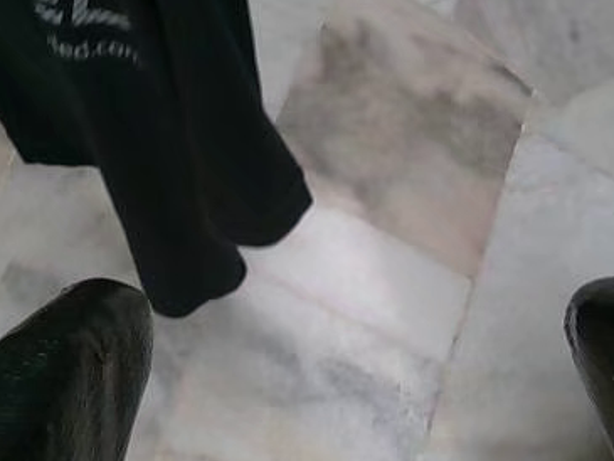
How far away does the spot at 249,355 sit from the point where this was shot?
A. 17.2 inches
B. 31.6 inches
Answer: B
Could you work out the distance between the spot at 493,320 and the spot at 249,355?
A. 11.5 inches
B. 8.0 inches
Answer: A
I want to know how far the spot at 42,189 is from the camera.
A. 56.4 inches
B. 89.0 inches
C. 35.8 inches
Answer: C
Looking at this photo, what's the depth of the spot at 71,391?
A. 10.4 inches
B. 2.7 inches
C. 20.5 inches
D. 5.3 inches
Answer: B
